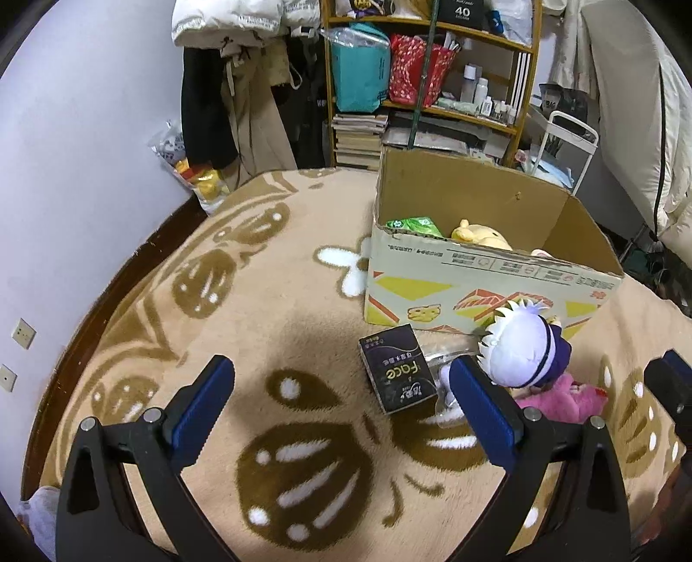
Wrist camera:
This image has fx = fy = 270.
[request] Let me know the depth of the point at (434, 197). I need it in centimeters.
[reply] 27.7 centimeters
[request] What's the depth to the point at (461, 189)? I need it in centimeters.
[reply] 26.3 centimeters
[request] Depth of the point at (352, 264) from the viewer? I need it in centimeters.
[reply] 28.8 centimeters
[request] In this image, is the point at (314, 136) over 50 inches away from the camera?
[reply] no
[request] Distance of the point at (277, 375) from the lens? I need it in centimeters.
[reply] 21.4 centimeters
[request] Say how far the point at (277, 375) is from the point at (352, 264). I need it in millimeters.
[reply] 140 millimeters
